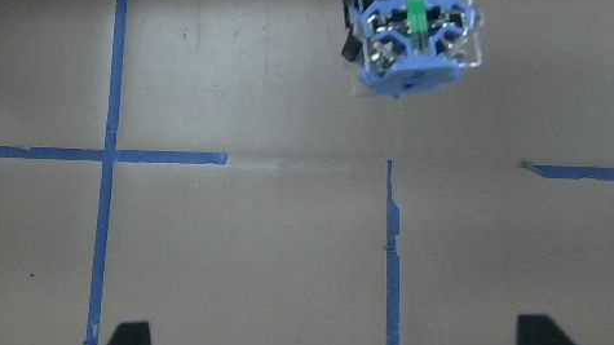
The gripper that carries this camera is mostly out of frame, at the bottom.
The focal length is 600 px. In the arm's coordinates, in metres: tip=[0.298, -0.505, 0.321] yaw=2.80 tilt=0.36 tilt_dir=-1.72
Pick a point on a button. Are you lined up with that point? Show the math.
Button: pixel (406, 14)
Where the gripper would land: (334, 286)
Error right in the picture: about 0.038 m
Error up in the picture: about 0.124 m
Picture right, in the arm's axes = (cos(yaw), sin(yaw)) = (cos(2.80), sin(2.80)) = (-0.942, 0.335)
Picture up, in the arm's axes = (-sin(yaw), cos(yaw)) = (-0.335, -0.942)
Move = error right * picture right + error up * picture up = 0.038 * (-0.942, 0.335) + 0.124 * (-0.335, -0.942) = (-0.077, -0.104) m
Goal = tip + move = (0.298, -0.505) + (-0.077, -0.104) = (0.221, -0.609) m
Length of the move = sqrt((-0.077)^2 + (-0.104)^2) = 0.129 m
Lined up (within 0.02 m)? 0.129 >= 0.02, so no
